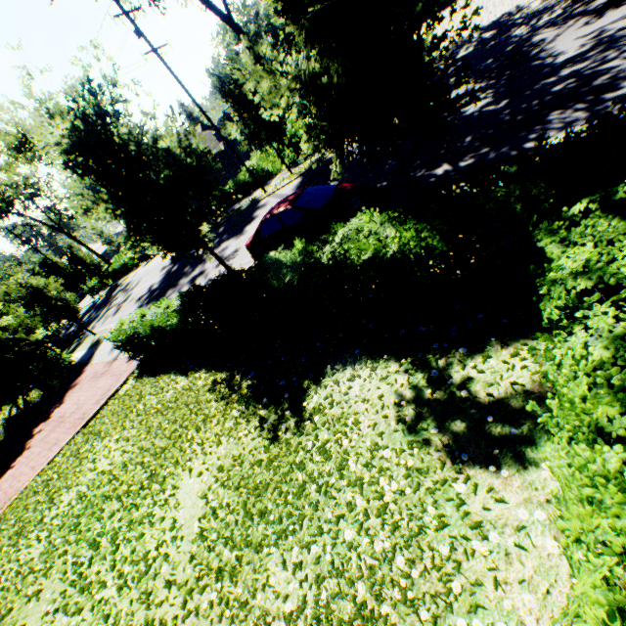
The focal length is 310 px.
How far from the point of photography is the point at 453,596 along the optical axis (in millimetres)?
2559

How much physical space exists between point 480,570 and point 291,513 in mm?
2164

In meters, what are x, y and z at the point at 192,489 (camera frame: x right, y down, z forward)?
(-2.08, 3.04, 5.39)

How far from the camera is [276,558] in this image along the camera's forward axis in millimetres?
3711

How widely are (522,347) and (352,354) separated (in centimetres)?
265

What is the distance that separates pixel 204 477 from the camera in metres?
5.38

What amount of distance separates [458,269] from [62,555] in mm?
8839

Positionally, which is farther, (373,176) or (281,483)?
(373,176)

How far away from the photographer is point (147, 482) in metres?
6.20

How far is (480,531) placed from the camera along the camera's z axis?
279 cm

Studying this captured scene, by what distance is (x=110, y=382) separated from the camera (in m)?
13.8

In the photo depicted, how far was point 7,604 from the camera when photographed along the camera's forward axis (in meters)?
5.77

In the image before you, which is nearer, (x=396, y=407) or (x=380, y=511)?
(x=380, y=511)

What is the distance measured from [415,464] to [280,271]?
13.8 feet

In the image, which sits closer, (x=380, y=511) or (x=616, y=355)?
(x=616, y=355)

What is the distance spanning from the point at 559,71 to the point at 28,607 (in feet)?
54.8

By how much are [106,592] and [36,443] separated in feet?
38.8

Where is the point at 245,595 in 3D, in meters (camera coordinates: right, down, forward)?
(-0.77, 3.23, 3.59)

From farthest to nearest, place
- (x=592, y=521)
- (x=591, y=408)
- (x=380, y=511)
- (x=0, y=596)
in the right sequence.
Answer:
(x=0, y=596) → (x=380, y=511) → (x=591, y=408) → (x=592, y=521)

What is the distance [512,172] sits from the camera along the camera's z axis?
13.0 feet

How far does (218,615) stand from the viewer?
11.6ft

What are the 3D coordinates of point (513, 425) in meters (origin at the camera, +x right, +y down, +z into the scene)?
(2.15, 1.21, 3.36)

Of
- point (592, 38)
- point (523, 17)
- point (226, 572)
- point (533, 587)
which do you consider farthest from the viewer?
point (523, 17)
